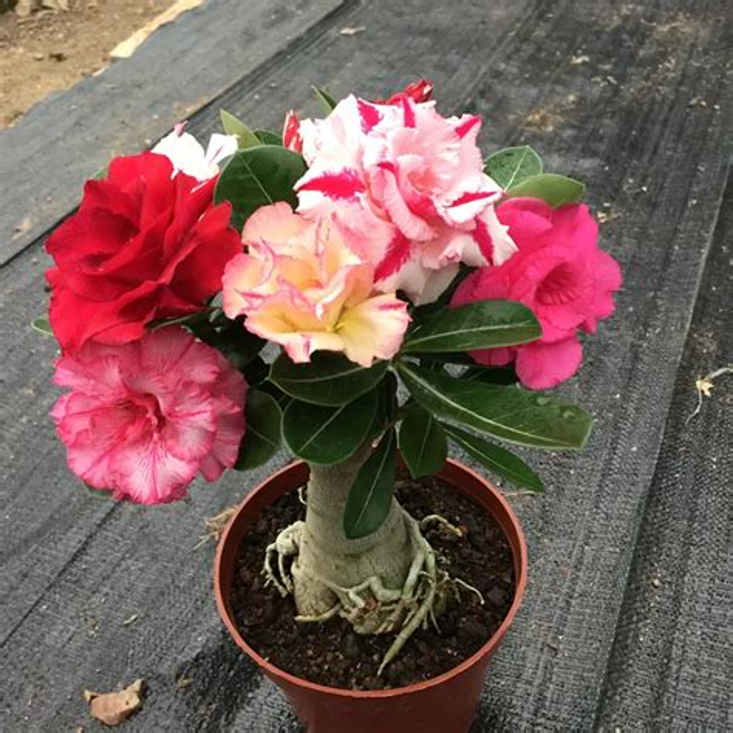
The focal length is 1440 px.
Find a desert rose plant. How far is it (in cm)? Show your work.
Pixel: (325, 328)
Opposite edges: (61, 347), (613, 305)
Size in pixels = √((613 − 61)² + (347 − 305)²) = 554 px
Physical size ≈ 20.4 cm
Depth = focal length × physical size / size in pixels = 1440 × 20.4 / 554 = 53.0 cm
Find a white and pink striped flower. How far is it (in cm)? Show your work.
Pixel: (404, 190)
Opposite edges: (305, 119), (490, 263)
Size in pixels = √((490 − 305)² + (263 − 119)²) = 234 px
Physical size ≈ 8.2 cm
Depth = focal length × physical size / size in pixels = 1440 × 8.2 / 234 = 50.5 cm
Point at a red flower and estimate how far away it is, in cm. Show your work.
Pixel: (136, 252)
Opposite edges: (54, 331), (214, 178)
Size in pixels = √((214 − 54)² + (331 − 178)²) = 221 px
Physical size ≈ 7.9 cm
Depth = focal length × physical size / size in pixels = 1440 × 7.9 / 221 = 51.5 cm
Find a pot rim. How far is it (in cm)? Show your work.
Pixel: (393, 690)
Opposite edges: (220, 613), (526, 585)
Size in pixels = √((526 − 220)² + (613 − 585)²) = 307 px
Physical size ≈ 14.0 cm
Depth = focal length × physical size / size in pixels = 1440 × 14.0 / 307 = 65.7 cm
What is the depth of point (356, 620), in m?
0.68
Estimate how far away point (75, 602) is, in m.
0.85
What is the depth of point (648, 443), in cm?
91.4
